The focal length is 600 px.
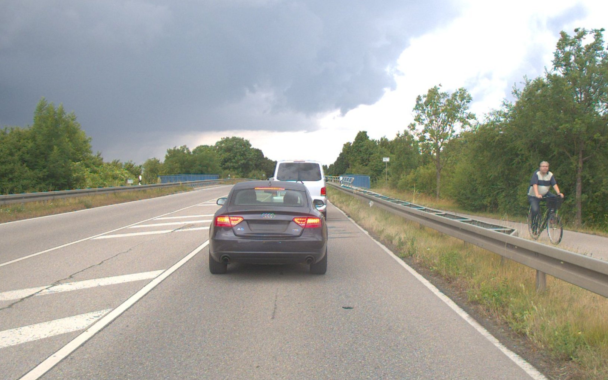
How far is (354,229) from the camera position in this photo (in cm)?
1730

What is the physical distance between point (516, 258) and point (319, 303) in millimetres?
2530

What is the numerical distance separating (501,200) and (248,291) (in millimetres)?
18244

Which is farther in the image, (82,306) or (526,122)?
(526,122)

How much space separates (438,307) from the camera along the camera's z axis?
23.5 ft

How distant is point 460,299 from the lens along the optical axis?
7.51 m

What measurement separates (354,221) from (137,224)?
698 centimetres

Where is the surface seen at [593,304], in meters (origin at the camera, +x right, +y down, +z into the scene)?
(2.94, 1.10, 6.12)

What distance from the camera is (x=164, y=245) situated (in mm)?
12943

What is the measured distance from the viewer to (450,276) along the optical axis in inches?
335

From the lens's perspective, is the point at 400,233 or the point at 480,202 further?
the point at 480,202

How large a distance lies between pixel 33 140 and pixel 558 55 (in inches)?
1060

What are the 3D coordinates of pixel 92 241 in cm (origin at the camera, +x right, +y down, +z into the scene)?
(-478, 110, 1373)

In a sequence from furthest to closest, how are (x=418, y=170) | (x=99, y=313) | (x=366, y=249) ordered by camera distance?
1. (x=418, y=170)
2. (x=366, y=249)
3. (x=99, y=313)

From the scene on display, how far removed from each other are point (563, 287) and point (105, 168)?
127 feet

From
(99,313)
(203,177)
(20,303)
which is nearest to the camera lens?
(99,313)

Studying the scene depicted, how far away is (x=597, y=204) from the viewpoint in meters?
19.8

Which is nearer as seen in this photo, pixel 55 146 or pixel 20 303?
pixel 20 303

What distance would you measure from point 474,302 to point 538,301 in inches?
39.0

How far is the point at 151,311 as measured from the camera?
6929 millimetres

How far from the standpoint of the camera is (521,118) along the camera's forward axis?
19.9m

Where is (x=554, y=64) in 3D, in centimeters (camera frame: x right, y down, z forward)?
(770, -368, 1843)

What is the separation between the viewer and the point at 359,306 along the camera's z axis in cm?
727
